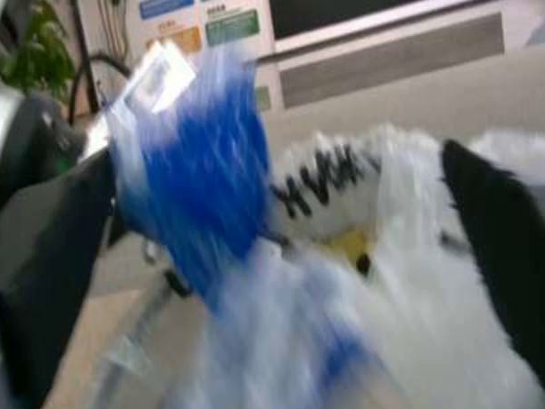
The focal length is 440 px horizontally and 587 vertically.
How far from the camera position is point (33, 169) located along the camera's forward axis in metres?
0.208

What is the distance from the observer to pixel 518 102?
76.76 inches

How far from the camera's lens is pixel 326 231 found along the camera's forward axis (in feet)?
0.823

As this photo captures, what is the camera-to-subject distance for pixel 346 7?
534.8cm

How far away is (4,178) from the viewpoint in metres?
0.197

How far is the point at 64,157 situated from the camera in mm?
220

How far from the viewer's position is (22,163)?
20.2cm
